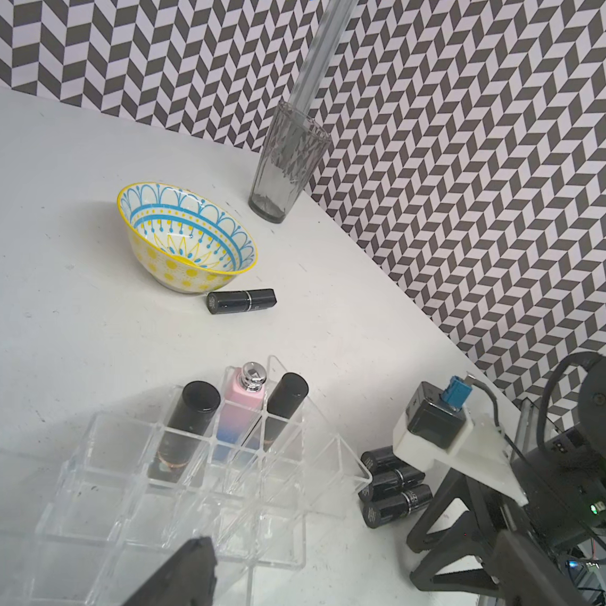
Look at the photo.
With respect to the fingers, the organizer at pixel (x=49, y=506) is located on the left.
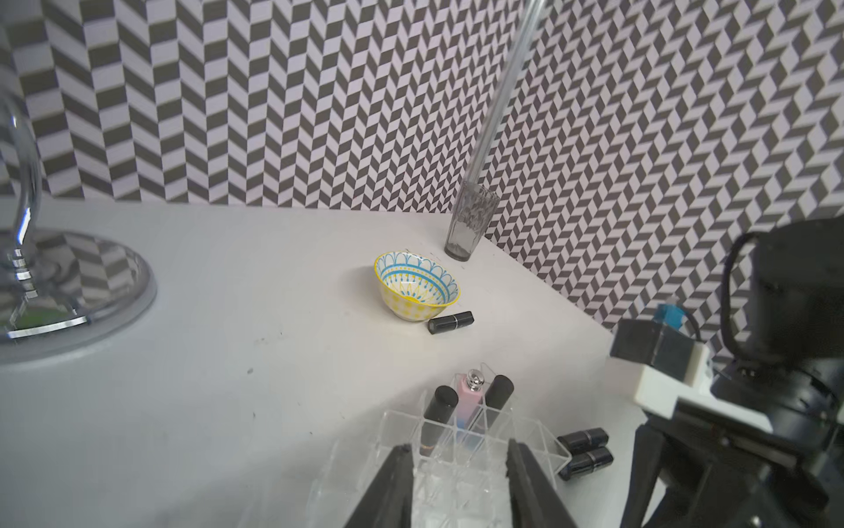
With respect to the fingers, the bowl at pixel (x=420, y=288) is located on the left.
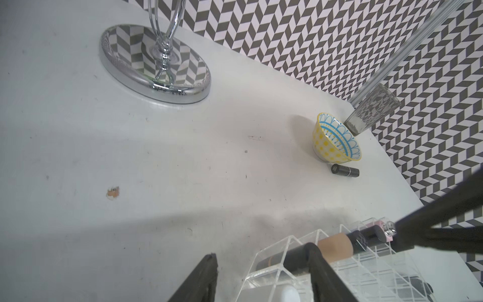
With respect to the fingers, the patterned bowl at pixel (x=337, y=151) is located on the right.
